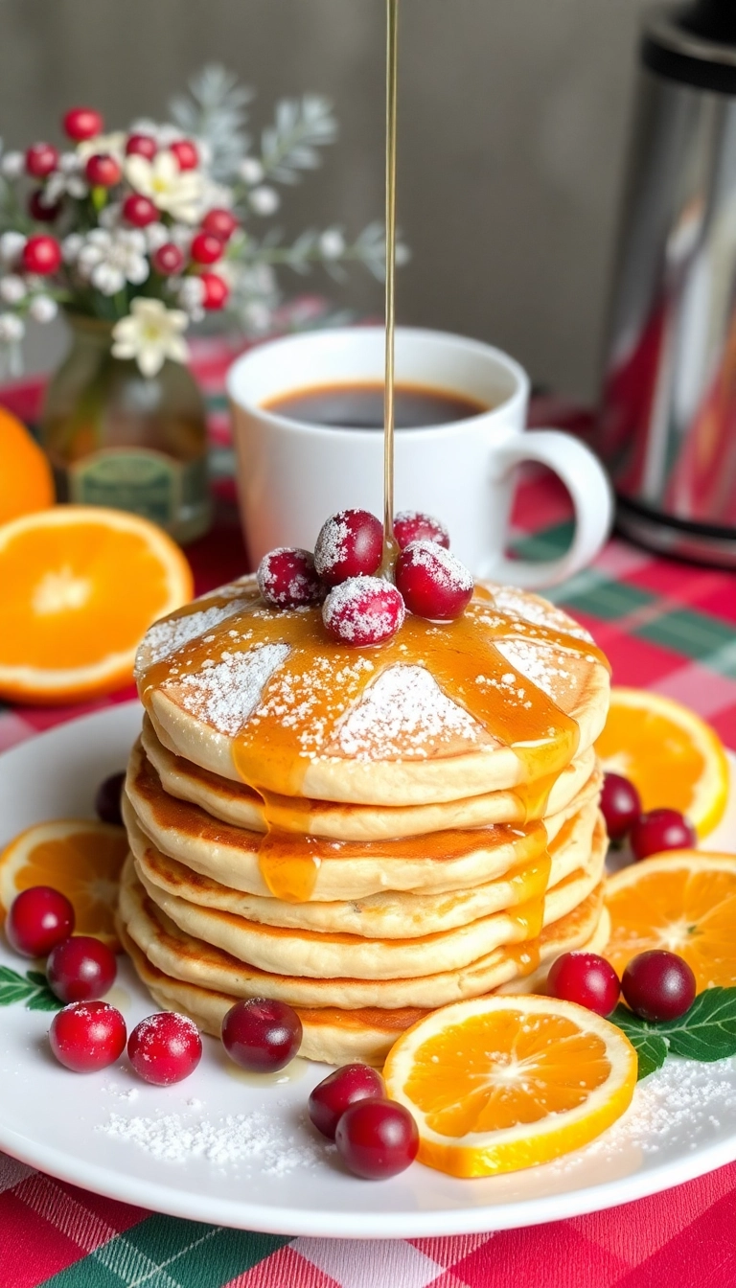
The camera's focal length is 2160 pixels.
**Question:** Less than 35 cm from the camera: is that where the small glass jar is? Answer yes or no.
**Answer:** no

**Question:** Less than 100 cm from the camera: is that where the spot at (327, 915) is? Answer yes or no.
**Answer:** yes

**Question:** Less than 80 cm from the camera: is that where the orange slice at (511, 1081) is? Answer yes or no.
**Answer:** yes

**Question:** Less than 80 cm from the camera: is that where the sugared cranberry at (377, 1138) is? Answer yes or no.
**Answer:** yes

**Question:** Less than 100 cm from the camera: is that where the white coffee mug is? Answer yes or no.
**Answer:** yes

**Question:** Less than 40 cm from the camera: is that where the spot at (47, 529) is? Answer yes or no.
**Answer:** no

**Question:** In this picture, how far from the camera is the stack of pancakes in centimeters? Just the number.
**Answer:** 50.5

**Question:** Of the spot at (180, 916) and the spot at (668, 769), which one is farther from the camera?
**Answer:** spot at (668, 769)

